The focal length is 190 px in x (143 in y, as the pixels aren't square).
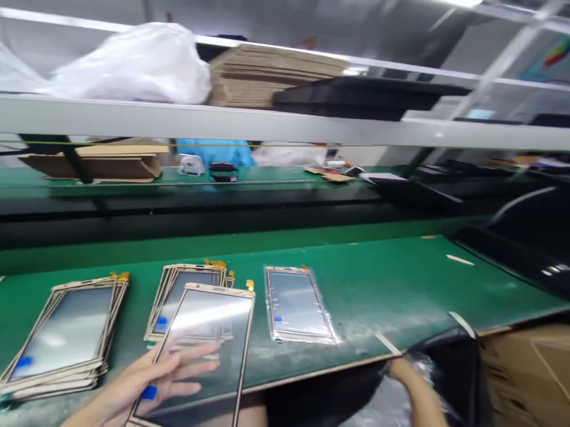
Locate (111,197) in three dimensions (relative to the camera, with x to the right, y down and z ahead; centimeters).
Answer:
(-94.2, -12.5, 83.1)

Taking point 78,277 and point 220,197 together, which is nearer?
point 78,277

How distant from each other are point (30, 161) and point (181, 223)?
0.823 m

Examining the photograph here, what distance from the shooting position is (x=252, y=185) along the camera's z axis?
3.963ft

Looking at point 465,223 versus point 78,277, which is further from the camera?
point 465,223

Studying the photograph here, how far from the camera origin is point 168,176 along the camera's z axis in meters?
0.999

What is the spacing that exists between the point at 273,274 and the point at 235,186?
0.799 m

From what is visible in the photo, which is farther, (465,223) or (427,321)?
(465,223)

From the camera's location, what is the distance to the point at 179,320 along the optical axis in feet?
0.985

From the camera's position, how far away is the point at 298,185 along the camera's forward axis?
4.460 ft

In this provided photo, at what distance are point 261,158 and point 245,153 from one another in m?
0.660

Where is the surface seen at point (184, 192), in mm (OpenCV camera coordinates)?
(-583, -171, 1005)

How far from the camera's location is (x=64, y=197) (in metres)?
0.747

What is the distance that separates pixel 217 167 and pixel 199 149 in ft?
0.821

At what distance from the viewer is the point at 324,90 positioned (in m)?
0.301

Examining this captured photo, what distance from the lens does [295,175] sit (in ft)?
4.632

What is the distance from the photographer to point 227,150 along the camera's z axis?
4.096ft

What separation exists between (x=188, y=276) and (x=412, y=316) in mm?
534

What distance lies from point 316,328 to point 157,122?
0.583 metres

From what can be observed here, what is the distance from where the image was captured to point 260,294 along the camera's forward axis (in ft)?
1.478

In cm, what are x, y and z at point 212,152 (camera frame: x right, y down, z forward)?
(-47.7, -55.1, 119.6)
